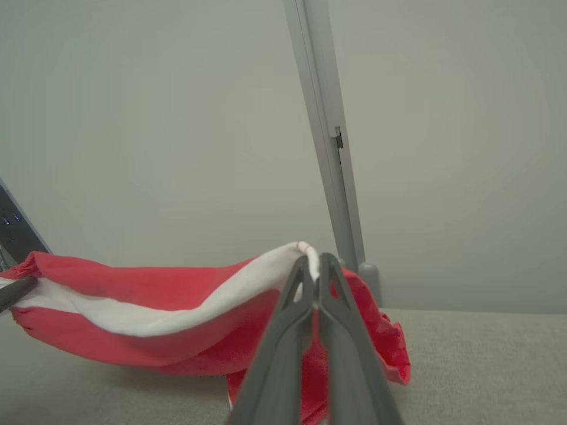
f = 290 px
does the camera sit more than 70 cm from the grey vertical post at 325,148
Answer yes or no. No.
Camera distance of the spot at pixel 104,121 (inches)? Around 26.6 in.
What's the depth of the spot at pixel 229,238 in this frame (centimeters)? I'd estimate 69.4 cm.
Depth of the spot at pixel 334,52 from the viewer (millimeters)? 427 mm or so.
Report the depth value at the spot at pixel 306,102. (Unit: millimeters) I'd estimate 486 mm.
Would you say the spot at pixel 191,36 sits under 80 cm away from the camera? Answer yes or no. Yes.
